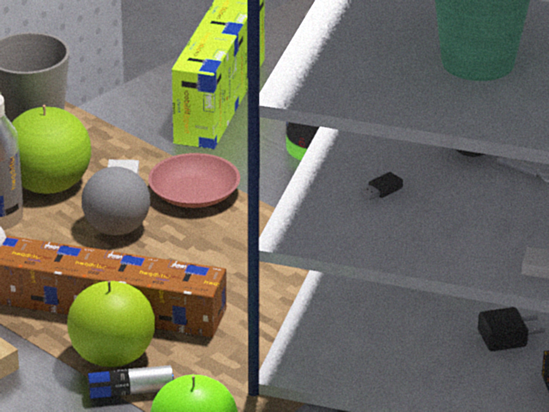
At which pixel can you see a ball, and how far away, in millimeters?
[115, 200], 2029 millimeters

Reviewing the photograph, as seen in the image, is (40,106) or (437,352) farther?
(40,106)

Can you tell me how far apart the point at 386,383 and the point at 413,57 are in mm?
282

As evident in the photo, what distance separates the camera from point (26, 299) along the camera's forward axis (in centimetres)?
196.8

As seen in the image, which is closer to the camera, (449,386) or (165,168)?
(449,386)

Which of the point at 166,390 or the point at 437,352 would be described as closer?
the point at 166,390

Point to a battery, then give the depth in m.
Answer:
(129, 381), 1.860 m

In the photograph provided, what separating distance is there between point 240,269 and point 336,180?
18.6 cm

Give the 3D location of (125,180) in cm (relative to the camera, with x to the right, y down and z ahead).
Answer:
(-13.6, -2.3, 203.7)

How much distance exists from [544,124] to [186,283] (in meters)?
0.388

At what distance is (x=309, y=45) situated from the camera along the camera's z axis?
5.889ft

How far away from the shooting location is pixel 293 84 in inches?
68.66

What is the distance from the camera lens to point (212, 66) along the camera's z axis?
2.162 meters

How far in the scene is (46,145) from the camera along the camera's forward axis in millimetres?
2078

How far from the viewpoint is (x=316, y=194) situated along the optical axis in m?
1.862

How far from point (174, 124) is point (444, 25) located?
51.7 cm

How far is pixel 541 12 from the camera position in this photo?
1.844 metres

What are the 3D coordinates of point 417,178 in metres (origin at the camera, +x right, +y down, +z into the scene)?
(0.121, -0.023, 1.882)

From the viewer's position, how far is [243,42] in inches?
88.34
